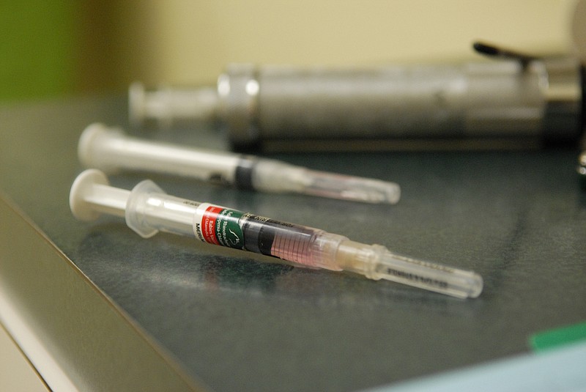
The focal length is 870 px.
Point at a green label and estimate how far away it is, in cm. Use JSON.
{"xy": [229, 228], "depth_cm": 26.8}
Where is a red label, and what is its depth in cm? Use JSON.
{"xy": [210, 224], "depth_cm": 27.0}
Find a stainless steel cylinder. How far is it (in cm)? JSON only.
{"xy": [402, 105], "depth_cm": 36.3}
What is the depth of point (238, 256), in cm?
26.9
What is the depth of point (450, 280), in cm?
23.9
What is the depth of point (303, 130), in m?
0.37
